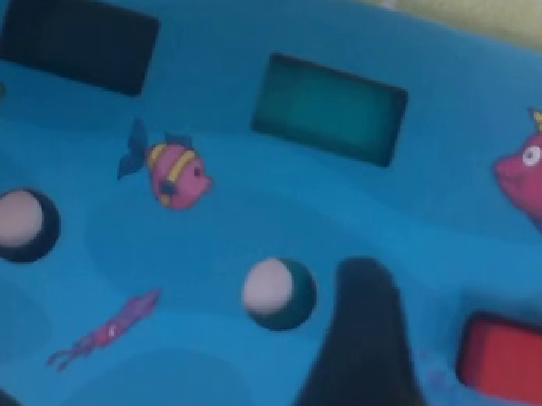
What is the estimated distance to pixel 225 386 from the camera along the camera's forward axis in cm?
17.4

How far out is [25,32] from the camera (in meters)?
0.170

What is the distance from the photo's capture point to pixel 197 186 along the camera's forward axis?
0.566 feet

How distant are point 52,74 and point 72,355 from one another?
0.167ft

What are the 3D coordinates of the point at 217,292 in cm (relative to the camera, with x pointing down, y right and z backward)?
(1.6, -1.0, -17.3)

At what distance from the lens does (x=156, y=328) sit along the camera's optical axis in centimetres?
17.2

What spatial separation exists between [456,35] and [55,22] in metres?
0.075

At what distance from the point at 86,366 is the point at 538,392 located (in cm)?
8.1

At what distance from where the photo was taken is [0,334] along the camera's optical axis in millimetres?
170

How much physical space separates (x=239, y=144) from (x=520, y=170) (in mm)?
53

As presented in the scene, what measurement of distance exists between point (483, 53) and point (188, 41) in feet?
0.183

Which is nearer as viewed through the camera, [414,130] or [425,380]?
[425,380]

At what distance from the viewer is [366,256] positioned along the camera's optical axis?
17.6 cm

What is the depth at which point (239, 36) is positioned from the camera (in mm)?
173

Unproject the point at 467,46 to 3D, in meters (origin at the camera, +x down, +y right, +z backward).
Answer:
(-0.030, 0.037, -0.178)

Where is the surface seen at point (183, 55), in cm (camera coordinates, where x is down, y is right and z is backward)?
(-2.7, -1.6, -17.2)

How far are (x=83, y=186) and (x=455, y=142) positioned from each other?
69 millimetres

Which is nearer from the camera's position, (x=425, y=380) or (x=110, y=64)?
(x=425, y=380)

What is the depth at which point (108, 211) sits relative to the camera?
0.171m

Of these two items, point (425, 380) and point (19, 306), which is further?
point (19, 306)

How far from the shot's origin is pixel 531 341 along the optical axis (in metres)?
0.175
